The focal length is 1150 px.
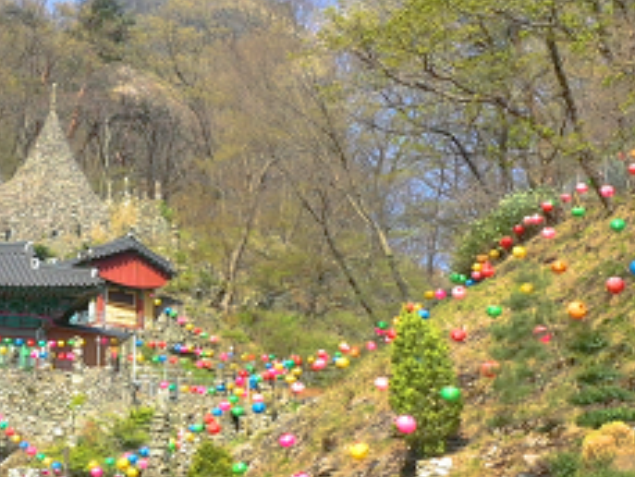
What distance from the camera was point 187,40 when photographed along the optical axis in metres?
60.0

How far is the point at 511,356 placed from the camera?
21.9 m

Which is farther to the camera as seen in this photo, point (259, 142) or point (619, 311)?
point (259, 142)

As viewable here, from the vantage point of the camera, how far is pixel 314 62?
119 feet

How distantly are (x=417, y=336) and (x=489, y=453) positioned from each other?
2.43 meters

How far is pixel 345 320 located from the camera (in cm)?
4194

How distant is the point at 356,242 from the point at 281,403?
40.2 feet

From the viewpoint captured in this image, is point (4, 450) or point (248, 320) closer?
point (4, 450)

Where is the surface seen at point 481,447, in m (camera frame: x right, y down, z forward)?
(2.62, 3.45, 19.49)

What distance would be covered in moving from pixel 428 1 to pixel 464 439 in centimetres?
804

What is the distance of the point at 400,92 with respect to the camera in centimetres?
3157

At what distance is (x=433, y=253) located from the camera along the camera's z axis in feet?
138

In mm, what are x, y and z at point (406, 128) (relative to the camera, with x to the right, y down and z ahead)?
(2139, -2732, 30263)

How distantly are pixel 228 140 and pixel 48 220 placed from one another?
8928 millimetres

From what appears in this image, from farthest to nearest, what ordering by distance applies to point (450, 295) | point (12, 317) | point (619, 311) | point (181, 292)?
point (181, 292) > point (12, 317) > point (450, 295) > point (619, 311)

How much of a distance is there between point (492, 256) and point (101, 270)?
19.8 metres

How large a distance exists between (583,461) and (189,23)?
171ft

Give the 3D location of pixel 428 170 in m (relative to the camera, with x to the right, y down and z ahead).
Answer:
(3.30, -2.05, 37.02)

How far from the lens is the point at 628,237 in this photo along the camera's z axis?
82.6ft

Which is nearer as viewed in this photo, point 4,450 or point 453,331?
point 453,331

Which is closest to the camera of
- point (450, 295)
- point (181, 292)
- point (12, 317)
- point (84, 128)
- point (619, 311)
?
point (619, 311)

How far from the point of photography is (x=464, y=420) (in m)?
20.9

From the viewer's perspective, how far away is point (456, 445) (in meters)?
20.2
